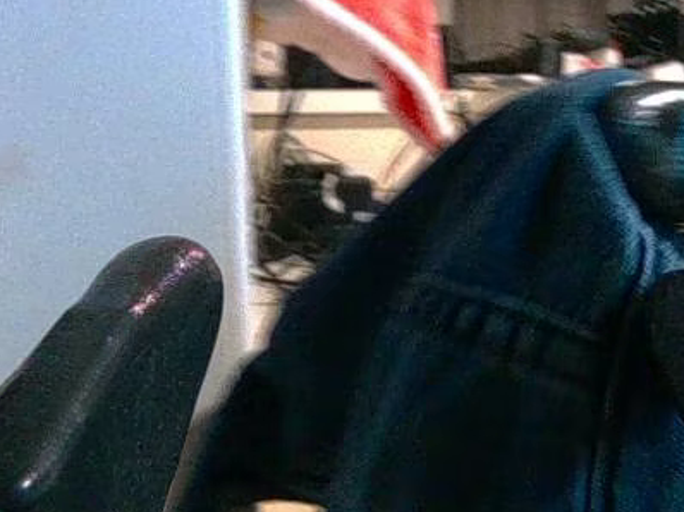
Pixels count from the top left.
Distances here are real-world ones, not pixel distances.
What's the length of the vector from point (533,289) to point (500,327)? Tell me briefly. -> 0.008 metres or so.
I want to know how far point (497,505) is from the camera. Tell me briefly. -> Maybe 0.113 metres.
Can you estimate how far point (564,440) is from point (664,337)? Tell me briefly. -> Around 0.023 metres, point to point.
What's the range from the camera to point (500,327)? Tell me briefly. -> Approximately 0.114 metres.
